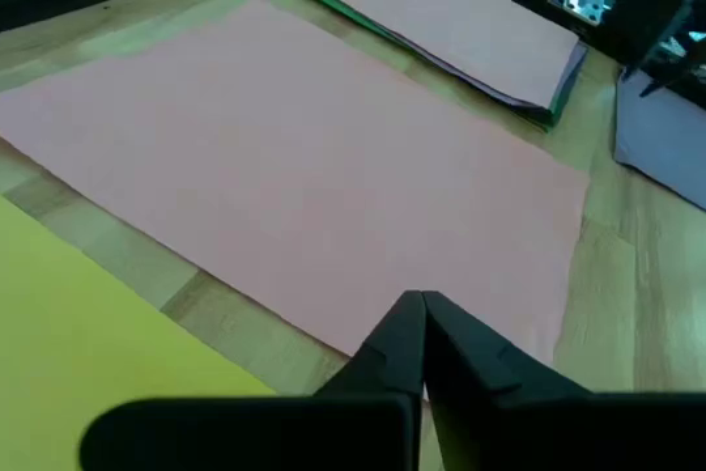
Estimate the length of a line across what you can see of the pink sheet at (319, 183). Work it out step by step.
Physical size ≈ 30.7 cm
Edges: (96, 62), (561, 316)
Size in pixels = √((561 - 96)² + (316 - 62)²) = 530 px
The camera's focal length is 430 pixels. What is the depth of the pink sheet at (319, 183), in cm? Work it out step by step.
Depth = focal length · physical size / size in pixels = 430 · 30.7 / 530 = 24.9 cm
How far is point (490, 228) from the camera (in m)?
0.27
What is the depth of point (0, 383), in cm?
14.3
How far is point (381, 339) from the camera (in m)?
0.08
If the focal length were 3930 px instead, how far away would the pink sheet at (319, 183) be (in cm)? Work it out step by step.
Depth = focal length · physical size / size in pixels = 3930 · 30.7 / 530 = 227.6 cm
